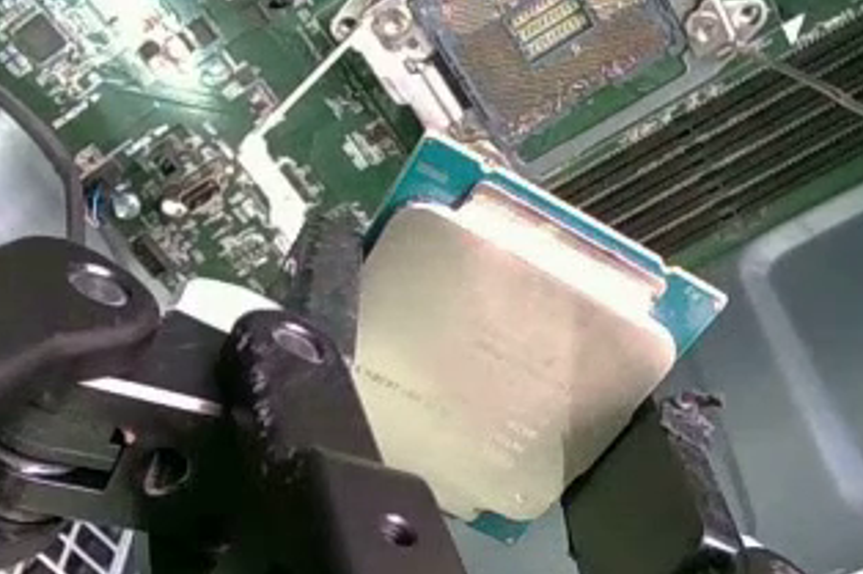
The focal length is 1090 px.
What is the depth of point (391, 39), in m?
0.29
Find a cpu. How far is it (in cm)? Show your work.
Pixel: (487, 330)
Opposite edges: (372, 222), (617, 431)
Span in the image = sqrt((617 - 372)^2 + (431 - 222)^2) = 322 px
Physical span ≈ 4.4 cm
Distance from the camera = focal length * physical span / span in the image = 1090 * 4.4 / 322 = 14.9 cm
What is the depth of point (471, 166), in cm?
13.4
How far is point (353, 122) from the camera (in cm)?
31.4
